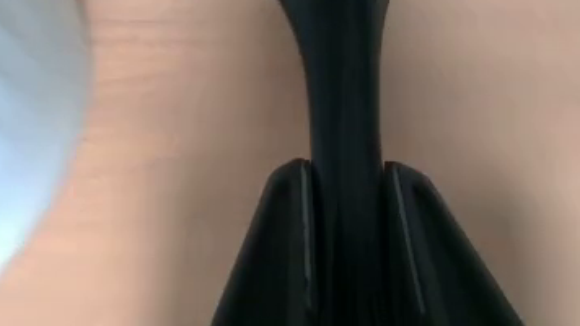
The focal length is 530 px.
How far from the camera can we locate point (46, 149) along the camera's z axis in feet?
0.58

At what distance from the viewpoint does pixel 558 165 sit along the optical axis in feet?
0.47

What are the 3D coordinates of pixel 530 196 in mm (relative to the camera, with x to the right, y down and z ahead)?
(65, 9, 141)

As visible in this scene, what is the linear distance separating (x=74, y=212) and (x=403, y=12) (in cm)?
12.1

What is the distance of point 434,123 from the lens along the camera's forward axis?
6.14 inches

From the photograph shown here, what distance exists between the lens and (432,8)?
17.1 cm

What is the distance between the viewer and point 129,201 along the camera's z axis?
165 mm

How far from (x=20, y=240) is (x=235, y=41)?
9.4 centimetres

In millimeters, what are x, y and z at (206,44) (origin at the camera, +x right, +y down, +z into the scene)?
(-28, -39, 182)

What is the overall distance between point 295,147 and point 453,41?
0.06m

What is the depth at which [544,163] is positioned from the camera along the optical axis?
14.3 centimetres

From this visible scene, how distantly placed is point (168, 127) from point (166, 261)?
4.4 cm

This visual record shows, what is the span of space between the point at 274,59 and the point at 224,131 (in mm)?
29

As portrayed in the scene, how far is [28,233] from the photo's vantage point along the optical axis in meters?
0.17

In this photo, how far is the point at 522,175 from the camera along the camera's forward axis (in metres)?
0.14

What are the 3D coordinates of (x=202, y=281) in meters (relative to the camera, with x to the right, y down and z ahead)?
(-0.025, 0.034, 0.151)

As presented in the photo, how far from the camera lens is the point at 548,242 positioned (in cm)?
13.6
